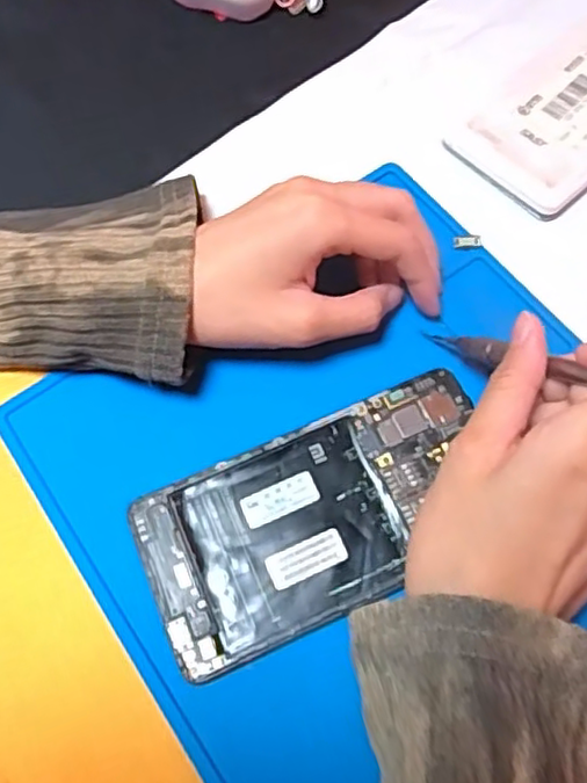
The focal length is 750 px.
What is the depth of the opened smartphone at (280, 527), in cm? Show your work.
Opposite edges: (137, 551), (472, 404)
Real span across the view ≈ 14.6 cm
Span in the image = √((472 − 137)² + (551 − 404)²) = 366 px
Depth = focal length × real span ÷ span in the image = 750 × 14.6 ÷ 366 = 29.9 cm
